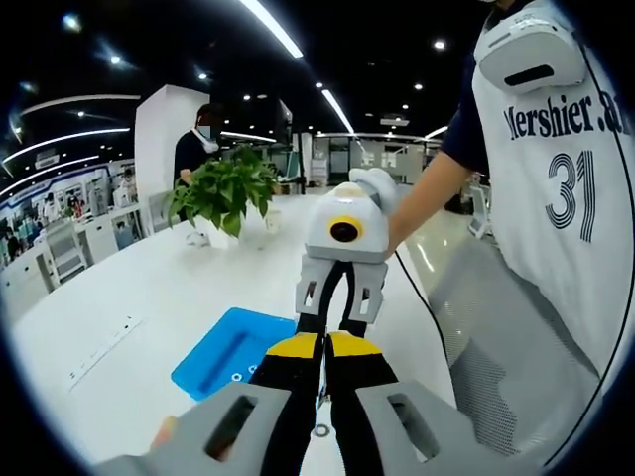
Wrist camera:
is the camera less than 37 centimeters away from the container at (233, 352)
(Y/N)

Y.

Which is farther from the spot the photo was taken from, the surface at (452, 221) or the potted plant at (223, 192)?

Depth comparison of the surface at (452, 221) and the potted plant at (223, 192): the farther is the surface at (452, 221).

Of the surface at (360, 298) and the surface at (337, 88), is the latter farther from the camera? (Y/N)

Y.

camera distance: the surface at (345, 160) less than the surface at (358, 199)? (Y/N)

N.

Tell me the depth offset from the surface at (397, 338) to the surface at (423, 309).

From the viewpoint, the surface at (423, 309) is farther than the surface at (397, 338) by approximately 6.1 centimeters.

how far apart the surface at (397, 338) and the container at (233, 352)

As the crow flies, the surface at (397, 338) to the container at (233, 352) is 26.8 centimeters.

Say how far the surface at (345, 160) is from the potted plant at (223, 192).

A straight line from the surface at (345, 160) to the potted plant at (223, 192) would be 544.3 centimeters long.

